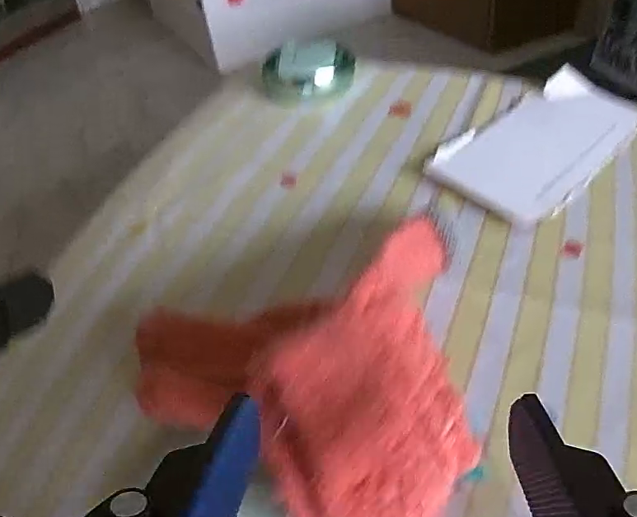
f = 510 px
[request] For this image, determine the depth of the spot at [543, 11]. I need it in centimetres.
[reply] Approximately 119.8 cm.
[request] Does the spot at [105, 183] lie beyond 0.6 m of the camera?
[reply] Yes
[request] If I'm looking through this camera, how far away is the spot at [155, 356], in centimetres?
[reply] Close to 18.3 cm.
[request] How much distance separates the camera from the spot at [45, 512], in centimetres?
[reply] Maybe 16.7 cm.
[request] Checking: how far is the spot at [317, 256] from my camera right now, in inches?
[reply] Its depth is about 9.4 in.
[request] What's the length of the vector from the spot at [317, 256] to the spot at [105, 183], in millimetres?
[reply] Around 997 mm, point to point.
